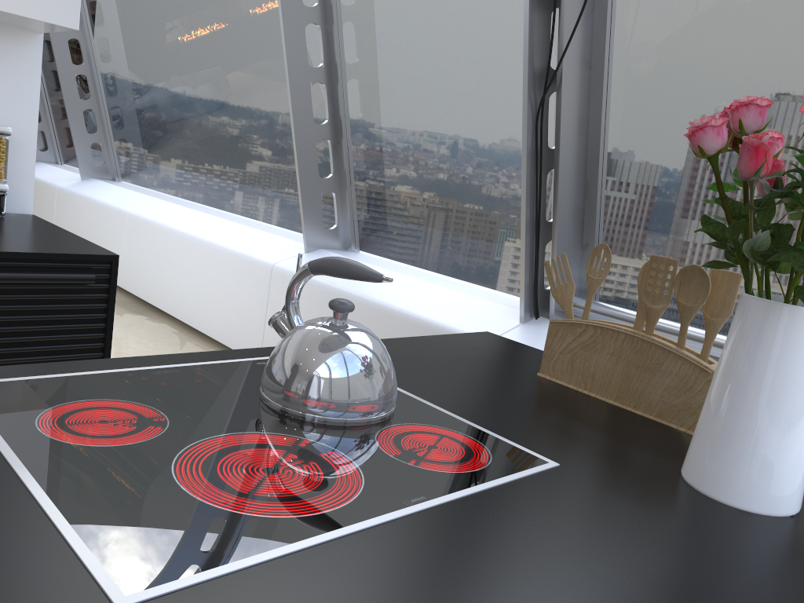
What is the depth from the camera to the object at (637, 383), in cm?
138.1
